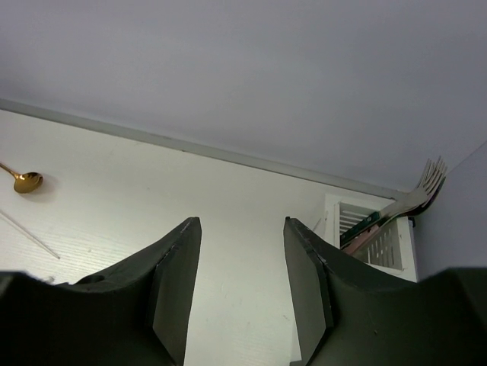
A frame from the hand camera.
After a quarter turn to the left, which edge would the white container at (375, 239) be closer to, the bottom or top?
top

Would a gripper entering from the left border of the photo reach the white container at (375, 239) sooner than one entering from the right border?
no

